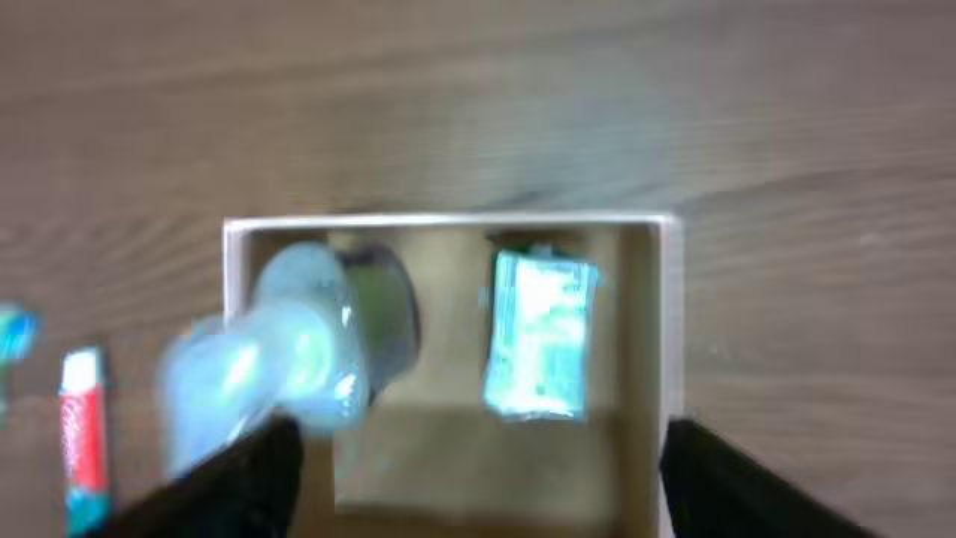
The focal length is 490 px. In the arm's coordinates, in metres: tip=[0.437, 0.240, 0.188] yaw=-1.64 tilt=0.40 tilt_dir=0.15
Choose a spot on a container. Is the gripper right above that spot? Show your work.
Container: pixel (439, 471)
Going straight down, the gripper lands at: (503, 318)
Gap right in the picture: about -0.040 m
Gap up in the picture: about -0.103 m
Picture right, in the arm's axes = (cos(yaw), sin(yaw)) = (cos(-1.64), sin(-1.64)) = (-0.069, -0.998)
Picture up, in the arm's axes = (-sin(yaw), cos(yaw)) = (0.998, -0.069)
Move = gap right * picture right + gap up * picture up = -0.040 * (-0.069, -0.998) + (-0.103) * (0.998, -0.069) = (-0.100, 0.047) m
Goal = tip + move = (0.437, 0.240) + (-0.100, 0.047) = (0.337, 0.287) m
Length of the move = sqrt((-0.100)^2 + 0.047^2) = 0.110 m
Lined up (within 0.02 m)? 0.110 >= 0.02, so no
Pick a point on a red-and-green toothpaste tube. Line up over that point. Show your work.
Red-and-green toothpaste tube: pixel (81, 389)
Going straight down, the gripper lands at: (503, 318)
Gap right in the picture: about -0.274 m
Gap up in the picture: about -0.056 m
Picture right, in the arm's axes = (cos(yaw), sin(yaw)) = (cos(-1.64), sin(-1.64)) = (-0.069, -0.998)
Picture up, in the arm's axes = (-sin(yaw), cos(yaw)) = (0.998, -0.069)
Move = gap right * picture right + gap up * picture up = -0.274 * (-0.069, -0.998) + (-0.056) * (0.998, -0.069) = (-0.037, 0.277) m
Goal = tip + move = (0.437, 0.240) + (-0.037, 0.277) = (0.400, 0.517) m
Length of the move = sqrt((-0.037)^2 + 0.277^2) = 0.279 m
Lined up before moving (within 0.02 m)? 0.279 >= 0.02, so no
